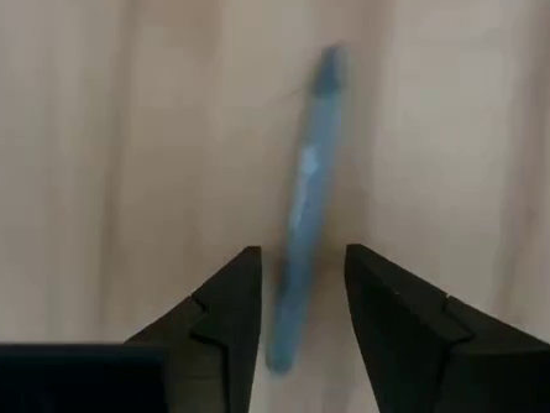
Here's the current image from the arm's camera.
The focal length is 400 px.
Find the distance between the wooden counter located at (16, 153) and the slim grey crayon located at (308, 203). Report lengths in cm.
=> 8.1 cm
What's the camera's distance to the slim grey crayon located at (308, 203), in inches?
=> 4.3 in
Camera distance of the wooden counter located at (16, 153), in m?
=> 0.108 m
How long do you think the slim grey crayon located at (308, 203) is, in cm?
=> 9.1 cm
